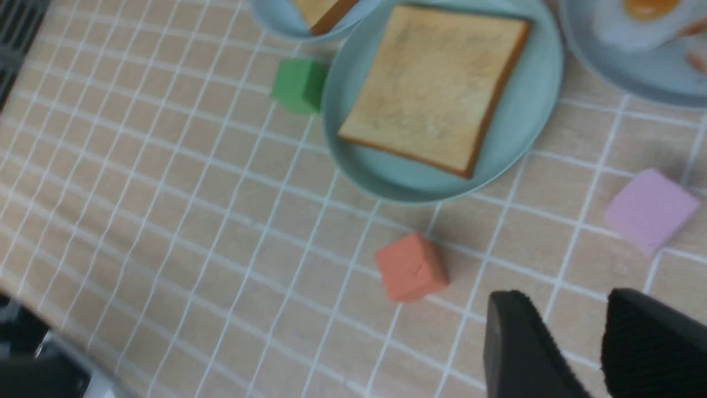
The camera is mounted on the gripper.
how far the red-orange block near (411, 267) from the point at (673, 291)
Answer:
Roughly 6.1 in.
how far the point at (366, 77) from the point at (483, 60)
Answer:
Roughly 3.7 in.
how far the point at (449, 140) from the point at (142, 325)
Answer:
Roughly 13.1 in.
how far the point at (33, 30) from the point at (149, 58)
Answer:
Roughly 20.1 in.
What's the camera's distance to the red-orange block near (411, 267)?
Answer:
It's roughly 13.2 in from the lens.
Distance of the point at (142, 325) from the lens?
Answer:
That's 18.7 in.
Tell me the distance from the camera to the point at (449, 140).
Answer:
Looks like 14.3 in.
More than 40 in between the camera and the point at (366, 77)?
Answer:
no
